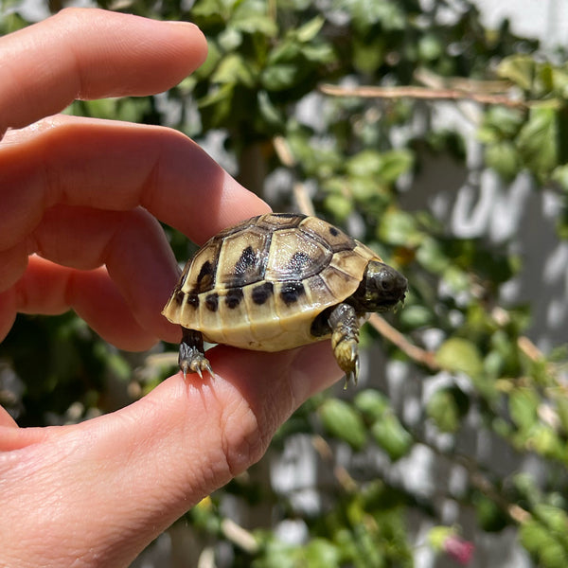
From the image, the width of the twig at (423, 95) is estimated at 6 mm.
The distance from the camera to the twig at (423, 95) comes out to 413 mm.
